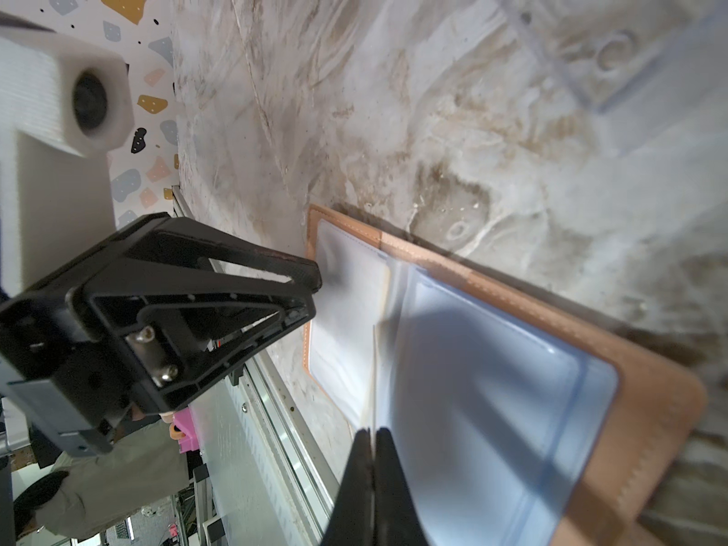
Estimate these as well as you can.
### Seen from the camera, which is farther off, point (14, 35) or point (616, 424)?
Point (14, 35).

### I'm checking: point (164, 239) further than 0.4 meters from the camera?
No.

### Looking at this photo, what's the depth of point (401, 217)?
Around 0.126 meters.

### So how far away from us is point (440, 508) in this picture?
Around 0.120 meters.

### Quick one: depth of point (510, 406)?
Around 0.092 meters.

